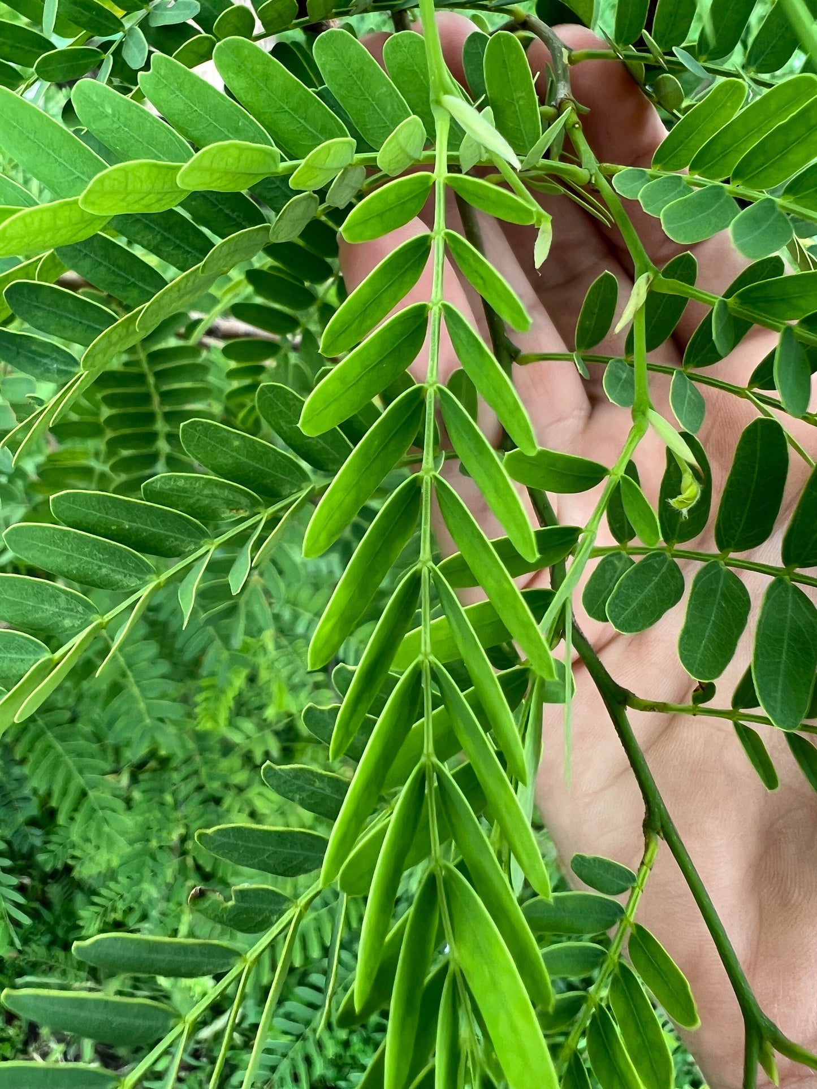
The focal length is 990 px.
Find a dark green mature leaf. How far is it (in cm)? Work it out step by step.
Location: (156, 955)
Endpoints: (71, 951), (237, 959)
Size in the image = sqrt((237 - 71)^2 + (959 - 951)^2) = 166 px
Physical size: about 2.8 cm
Depth = focal length * physical size / size in the image = 990 * 2.8 / 166 = 16.7 cm
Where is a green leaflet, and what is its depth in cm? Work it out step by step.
Location: (493, 889)
Endpoints: (437, 767), (548, 1006)
Size in the image = sqrt((548 - 437)^2 + (1006 - 767)^2) = 264 px
Physical size: about 3.4 cm
Depth = focal length * physical size / size in the image = 990 * 3.4 / 264 = 12.8 cm
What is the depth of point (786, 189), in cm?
16.9
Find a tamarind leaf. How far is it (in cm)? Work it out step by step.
Location: (387, 882)
Endpoints: (356, 1006), (419, 764)
Size in the image = sqrt((419 - 356)^2 + (1006 - 764)^2) = 250 px
Physical size: about 3.2 cm
Depth = focal length * physical size / size in the image = 990 * 3.2 / 250 = 12.7 cm
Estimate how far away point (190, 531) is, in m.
0.200
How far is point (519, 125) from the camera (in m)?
0.186
